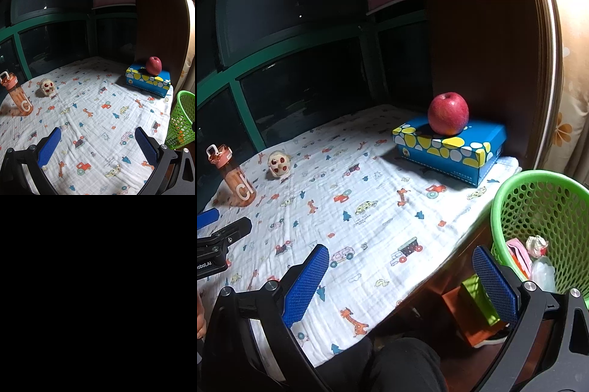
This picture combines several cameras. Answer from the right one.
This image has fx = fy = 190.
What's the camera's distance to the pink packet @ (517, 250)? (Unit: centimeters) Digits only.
32.3

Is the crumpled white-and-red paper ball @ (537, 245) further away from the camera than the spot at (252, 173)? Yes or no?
no

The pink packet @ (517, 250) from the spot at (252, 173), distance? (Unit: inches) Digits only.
36.5

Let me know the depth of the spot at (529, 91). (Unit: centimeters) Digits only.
25.0

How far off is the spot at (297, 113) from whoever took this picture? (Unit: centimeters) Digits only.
66.5

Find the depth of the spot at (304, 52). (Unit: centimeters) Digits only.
52.6

